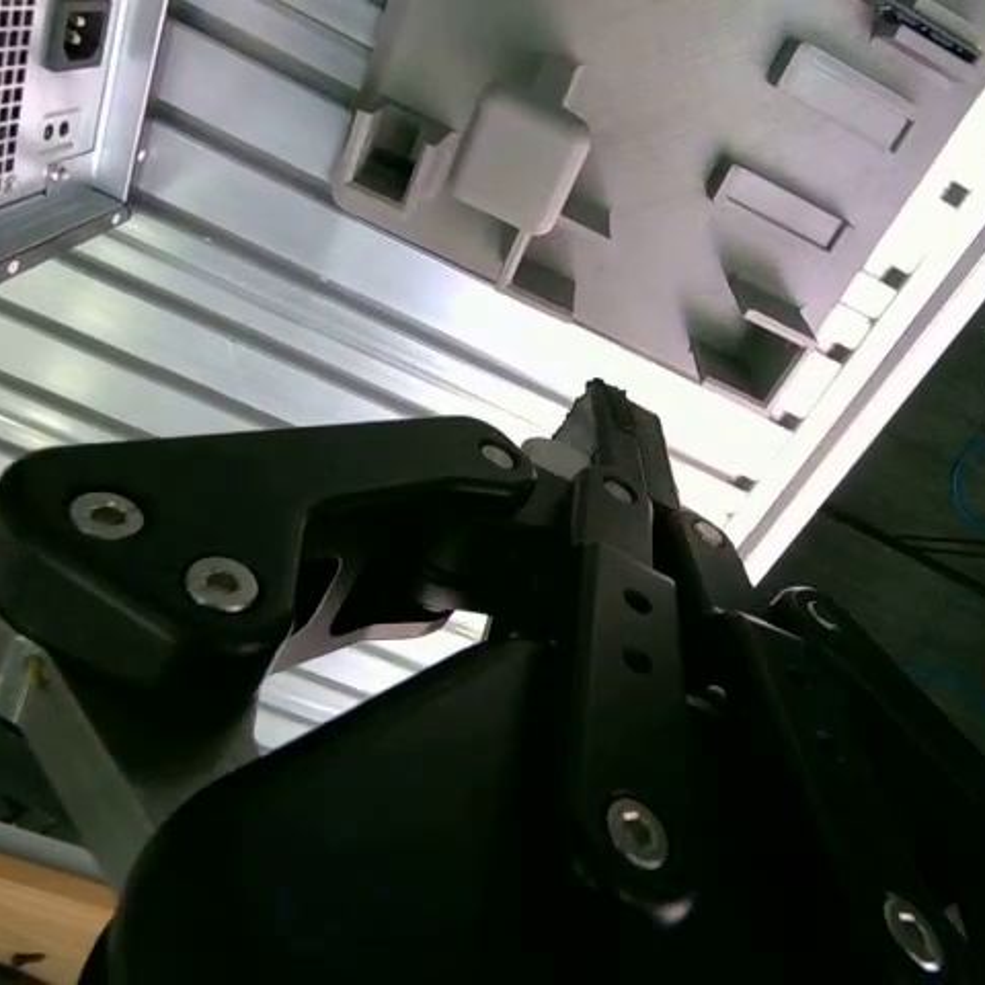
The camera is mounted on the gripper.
The image puts the grey holder block located at <807, 72> at a depth of 298 millimetres.
Measured end to end, the grey holder block located at <807, 72> is approximately 57 millimetres.
